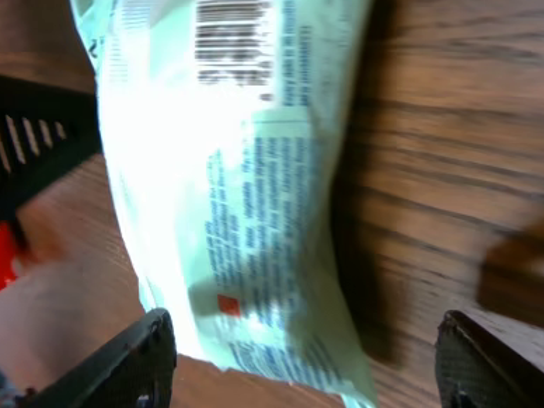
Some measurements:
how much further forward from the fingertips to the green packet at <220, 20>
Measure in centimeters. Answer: The green packet at <220, 20>: 1.7 centimeters.
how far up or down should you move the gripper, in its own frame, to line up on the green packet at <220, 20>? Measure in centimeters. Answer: Go 6.1 centimeters up.
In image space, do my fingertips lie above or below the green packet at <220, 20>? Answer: The fingertips appear below the green packet at <220, 20> in the frame.
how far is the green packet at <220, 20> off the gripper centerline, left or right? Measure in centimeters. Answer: That's 1.5 centimeters to the left.
